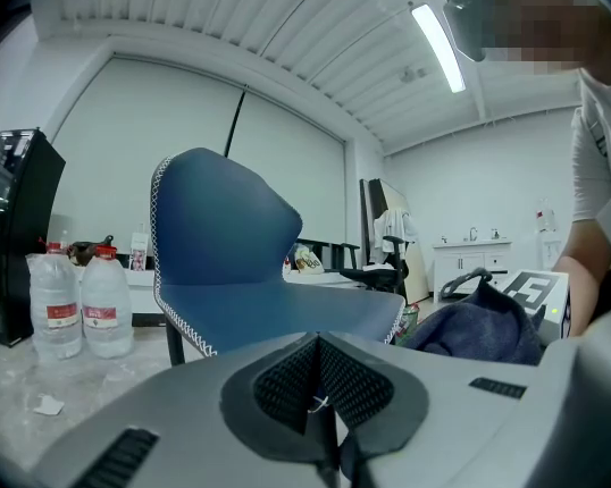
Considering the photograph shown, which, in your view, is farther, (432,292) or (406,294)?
(432,292)

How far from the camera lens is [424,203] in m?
2.585

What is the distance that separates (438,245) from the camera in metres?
1.923

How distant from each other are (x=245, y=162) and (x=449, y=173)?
3.102m

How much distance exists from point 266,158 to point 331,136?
136.9cm

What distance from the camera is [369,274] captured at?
1.480 meters

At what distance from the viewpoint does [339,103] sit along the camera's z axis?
225.0cm

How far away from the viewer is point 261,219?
21.69 inches

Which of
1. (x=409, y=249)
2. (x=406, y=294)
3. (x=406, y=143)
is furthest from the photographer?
(x=406, y=143)

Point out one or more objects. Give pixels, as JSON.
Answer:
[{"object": "ceiling strip light", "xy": [440, 45]}]

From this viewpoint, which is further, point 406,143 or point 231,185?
point 406,143

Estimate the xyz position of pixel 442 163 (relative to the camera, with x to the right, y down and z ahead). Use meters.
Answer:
(2.347, -1.425, 2.319)

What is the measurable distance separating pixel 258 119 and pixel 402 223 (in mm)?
2067

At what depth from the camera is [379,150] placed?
119.76 inches

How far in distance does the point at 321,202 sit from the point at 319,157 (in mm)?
708

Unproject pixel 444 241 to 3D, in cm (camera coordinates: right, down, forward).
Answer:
(207.3, -5.9, 211.2)

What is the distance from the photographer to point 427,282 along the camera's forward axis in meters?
2.403

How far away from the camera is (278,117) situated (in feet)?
6.497
